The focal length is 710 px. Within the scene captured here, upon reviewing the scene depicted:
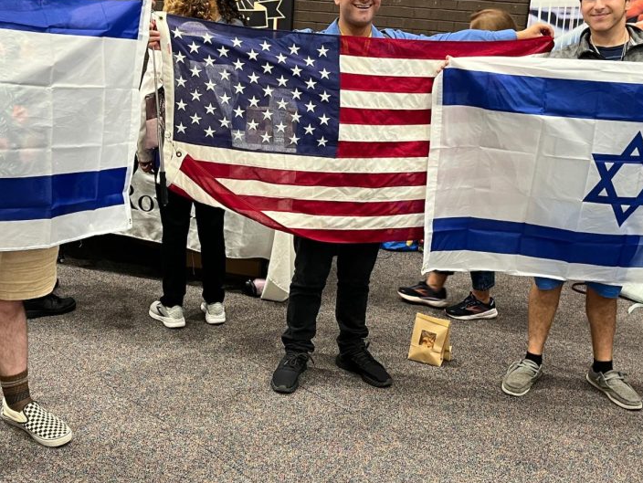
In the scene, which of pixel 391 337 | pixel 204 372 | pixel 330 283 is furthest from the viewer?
pixel 330 283

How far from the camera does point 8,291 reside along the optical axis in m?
2.15

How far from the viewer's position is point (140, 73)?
2.28m

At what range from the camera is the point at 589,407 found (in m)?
2.79

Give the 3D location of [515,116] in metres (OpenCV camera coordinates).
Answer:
(0.70, -0.45, 2.57)

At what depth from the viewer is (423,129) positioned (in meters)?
2.66

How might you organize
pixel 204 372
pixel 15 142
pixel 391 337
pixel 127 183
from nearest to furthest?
pixel 15 142 < pixel 127 183 < pixel 204 372 < pixel 391 337

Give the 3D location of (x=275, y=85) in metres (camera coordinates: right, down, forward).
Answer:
(-0.17, -0.57, 2.60)

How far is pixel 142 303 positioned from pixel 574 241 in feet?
6.81

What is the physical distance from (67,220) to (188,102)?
692 mm

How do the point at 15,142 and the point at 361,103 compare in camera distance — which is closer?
the point at 15,142

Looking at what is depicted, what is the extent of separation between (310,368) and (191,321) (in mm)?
723

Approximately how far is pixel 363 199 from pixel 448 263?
415mm

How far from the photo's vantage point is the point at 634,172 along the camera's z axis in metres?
2.58

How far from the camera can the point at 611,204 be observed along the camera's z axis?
2.61 meters

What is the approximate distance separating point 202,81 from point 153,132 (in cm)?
61

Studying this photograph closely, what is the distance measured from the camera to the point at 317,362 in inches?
119

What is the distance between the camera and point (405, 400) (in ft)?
9.03

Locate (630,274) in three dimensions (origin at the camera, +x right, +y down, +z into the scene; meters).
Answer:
(1.14, 0.12, 2.67)

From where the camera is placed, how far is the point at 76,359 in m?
2.92

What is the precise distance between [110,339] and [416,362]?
135 centimetres

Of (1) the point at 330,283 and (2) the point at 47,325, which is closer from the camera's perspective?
(2) the point at 47,325

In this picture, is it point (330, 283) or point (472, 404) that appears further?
point (330, 283)
